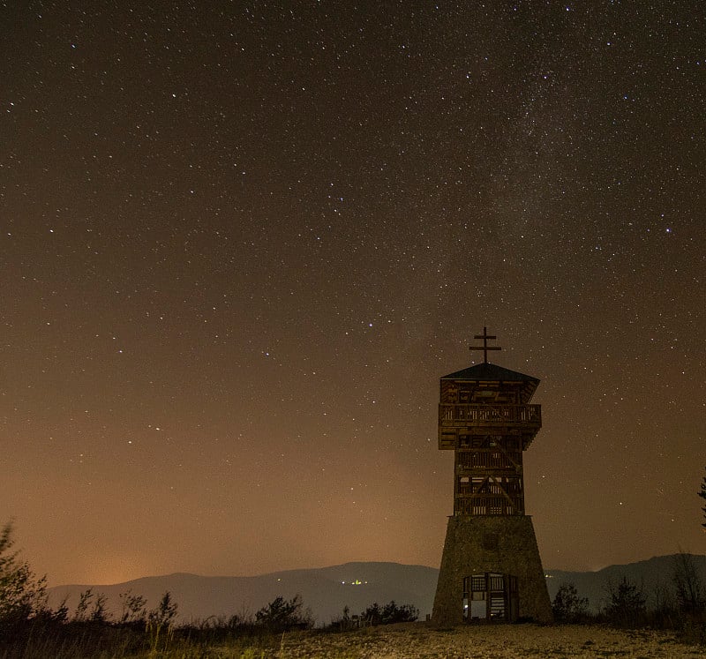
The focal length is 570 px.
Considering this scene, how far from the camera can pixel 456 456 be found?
2294 cm

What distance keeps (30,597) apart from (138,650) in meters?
6.56

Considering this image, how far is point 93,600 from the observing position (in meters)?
21.1

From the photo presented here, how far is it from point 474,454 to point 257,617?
35.0 feet

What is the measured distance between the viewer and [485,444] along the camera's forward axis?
23.3 meters

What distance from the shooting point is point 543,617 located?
19828 mm

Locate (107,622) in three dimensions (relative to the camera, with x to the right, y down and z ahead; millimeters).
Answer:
(-8770, 10454, 20203)

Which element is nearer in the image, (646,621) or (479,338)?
(646,621)

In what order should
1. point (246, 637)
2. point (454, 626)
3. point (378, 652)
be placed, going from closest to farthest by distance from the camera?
point (378, 652) < point (246, 637) < point (454, 626)

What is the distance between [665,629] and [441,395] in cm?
1057

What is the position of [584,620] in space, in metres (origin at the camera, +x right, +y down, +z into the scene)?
(8.40, 10.56, 20.53)

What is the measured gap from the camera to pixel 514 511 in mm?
21750

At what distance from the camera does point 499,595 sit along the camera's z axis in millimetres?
22859

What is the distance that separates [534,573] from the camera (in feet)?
67.3

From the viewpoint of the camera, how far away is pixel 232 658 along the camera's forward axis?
11.2 m

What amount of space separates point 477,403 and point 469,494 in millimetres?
3587

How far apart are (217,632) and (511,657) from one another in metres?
10.1

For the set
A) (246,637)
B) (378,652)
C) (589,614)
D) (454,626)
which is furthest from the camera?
(589,614)

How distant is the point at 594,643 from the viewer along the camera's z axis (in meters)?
13.9

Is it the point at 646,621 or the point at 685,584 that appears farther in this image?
the point at 685,584

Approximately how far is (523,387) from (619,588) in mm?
10326

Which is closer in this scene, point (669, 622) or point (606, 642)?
point (606, 642)

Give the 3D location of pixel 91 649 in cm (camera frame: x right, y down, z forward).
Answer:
(-646, 791, 1398)
